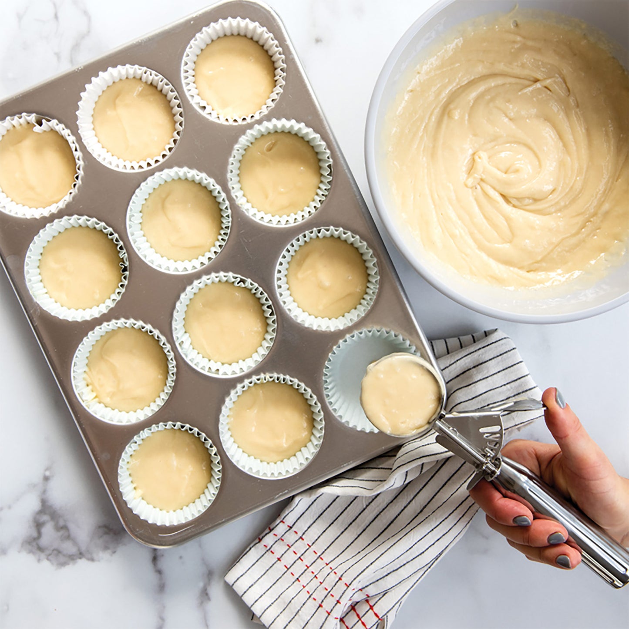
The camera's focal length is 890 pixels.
Does the white paper cupcake liner at pixel (265, 465) fit in 40mm of space side to side?
=> no
what depth is the cupcake batter at pixel (127, 369) at
Measure in millimetres.
=> 595mm
In this picture, how far from the camera is the white paper cupcake liner at pixel (265, 465)? Measure in millimetres.
=> 598mm
Edge to edge, how wide is the cupcake batter at pixel (127, 369)? Measure in millimetres.
=> 56mm
